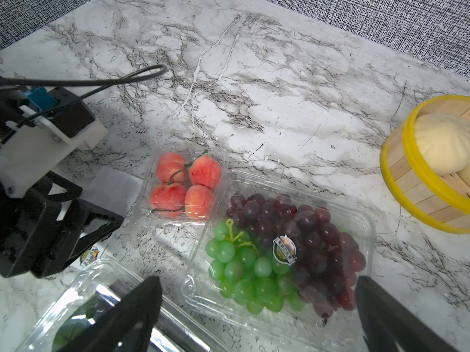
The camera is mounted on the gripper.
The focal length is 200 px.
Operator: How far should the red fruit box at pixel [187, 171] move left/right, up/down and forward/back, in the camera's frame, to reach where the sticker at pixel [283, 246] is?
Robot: Right by 11.8 cm, down by 6.7 cm and back by 7.7 cm
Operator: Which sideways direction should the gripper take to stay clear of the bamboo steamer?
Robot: Left
